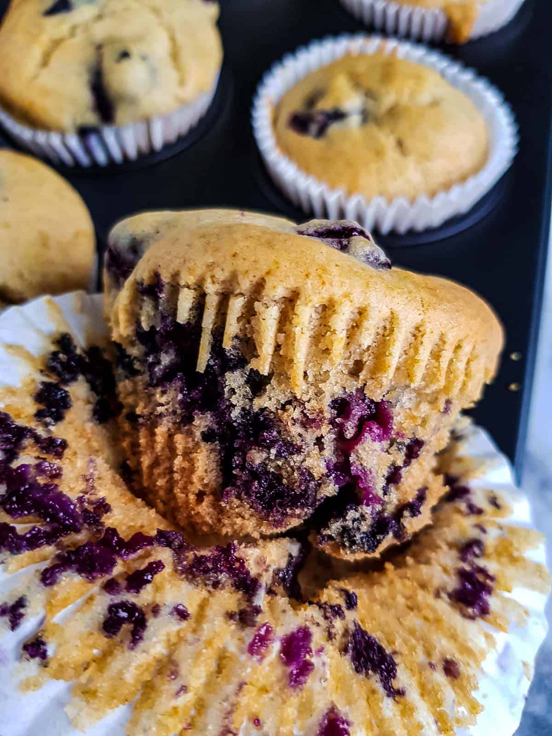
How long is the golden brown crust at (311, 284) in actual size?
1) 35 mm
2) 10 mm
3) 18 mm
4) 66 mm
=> 4)
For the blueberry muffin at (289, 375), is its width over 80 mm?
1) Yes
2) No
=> 2)
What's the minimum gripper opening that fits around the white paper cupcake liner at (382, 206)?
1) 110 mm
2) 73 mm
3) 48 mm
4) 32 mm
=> 2)
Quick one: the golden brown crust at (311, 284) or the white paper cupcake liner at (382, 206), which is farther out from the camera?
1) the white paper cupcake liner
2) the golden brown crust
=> 1)
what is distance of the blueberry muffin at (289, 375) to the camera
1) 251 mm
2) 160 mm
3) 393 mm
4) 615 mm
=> 2)
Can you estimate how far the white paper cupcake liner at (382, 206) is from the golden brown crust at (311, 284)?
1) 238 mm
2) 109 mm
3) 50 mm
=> 2)
